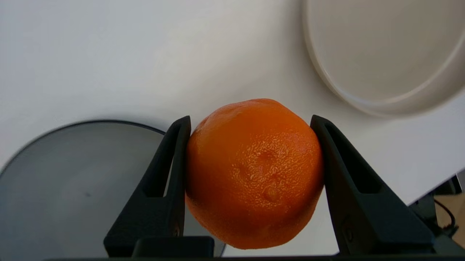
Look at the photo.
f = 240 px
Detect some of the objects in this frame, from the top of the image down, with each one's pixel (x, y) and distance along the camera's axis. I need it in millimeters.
- white bowl: [382, 57], 247 mm
- gray plate: [60, 196], 227 mm

